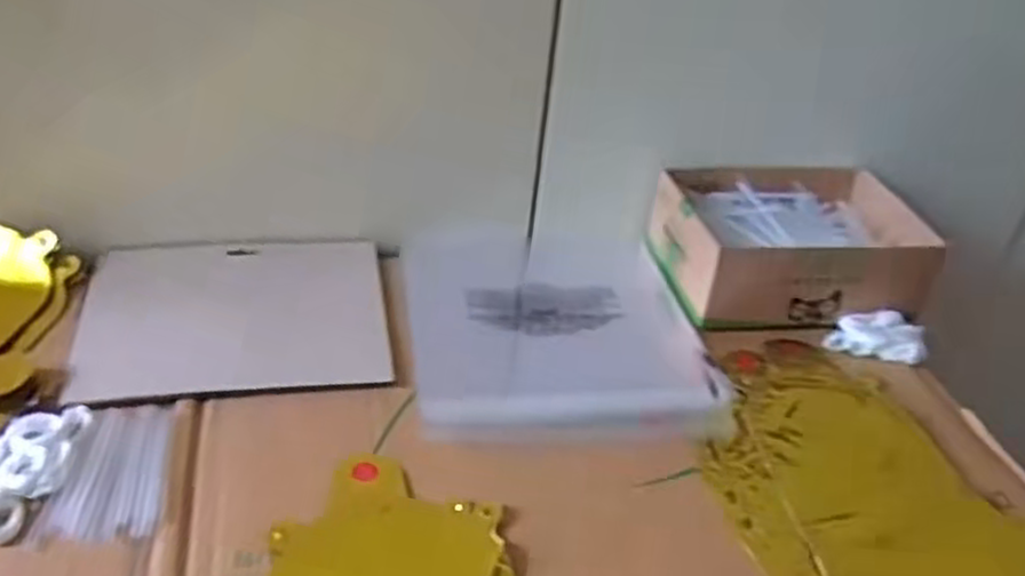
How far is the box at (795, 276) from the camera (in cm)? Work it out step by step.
Opposite edges: (650, 249), (944, 244)
True size ~ 23.0 cm
Apparent size = sqrt((944 - 650)**2 + (249 - 244)**2) = 294 px
Focal length ~ 870 px
Depth = focal length * true size / apparent size = 870 * 23.0 / 294 = 68.1 cm
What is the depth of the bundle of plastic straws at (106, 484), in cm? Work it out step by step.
Opposite edges: (22, 542), (171, 407)
True size ~ 11.2 cm
Apparent size = sqrt((171 - 22)**2 + (542 - 407)**2) = 201 px
Depth = focal length * true size / apparent size = 870 * 11.2 / 201 = 48.5 cm
